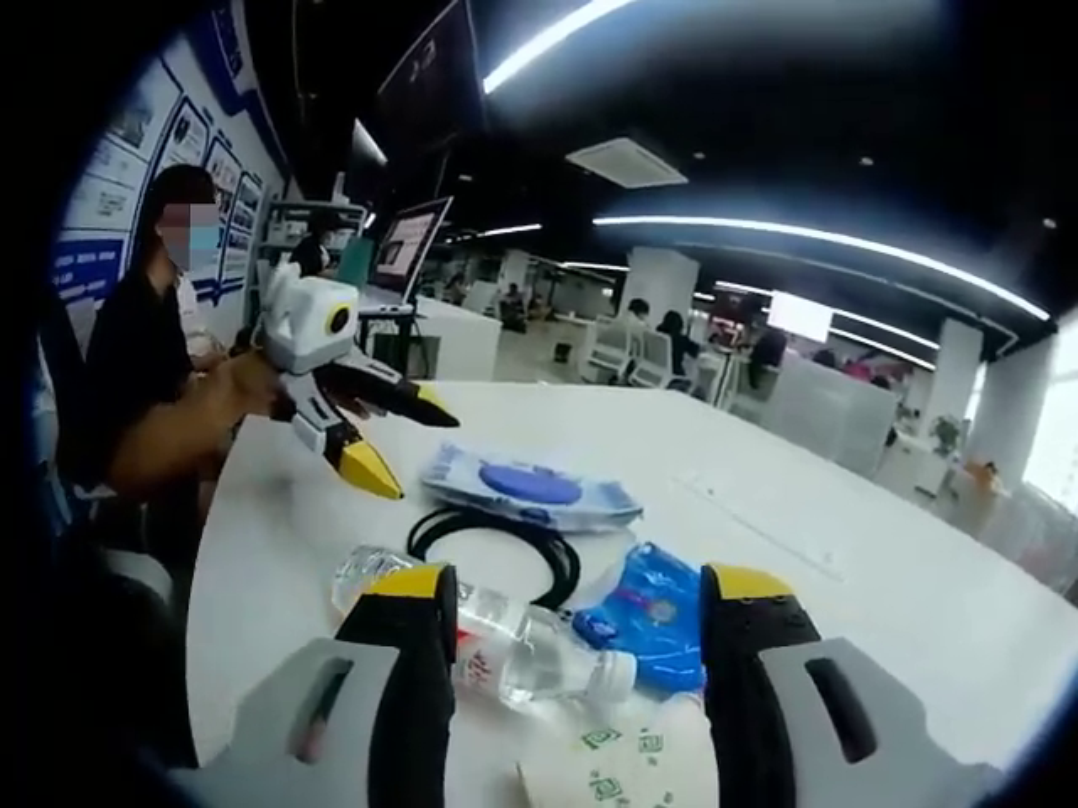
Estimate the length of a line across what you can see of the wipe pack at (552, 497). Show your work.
True size ≈ 20.7 cm
Edge pixels: (426, 468), (636, 517)
Size in the image = sqrt((636 - 426)^2 + (517 - 468)^2) = 216 px
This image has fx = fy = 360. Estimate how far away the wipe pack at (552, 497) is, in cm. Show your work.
Depth = focal length * true size / size in the image = 360 * 20.7 / 216 = 34.5 cm
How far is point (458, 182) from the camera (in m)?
4.276
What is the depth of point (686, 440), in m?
0.687
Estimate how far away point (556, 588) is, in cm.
24.2
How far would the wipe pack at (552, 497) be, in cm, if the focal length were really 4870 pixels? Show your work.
Depth = focal length * true size / size in the image = 4870 * 20.7 / 216 = 466.7 cm
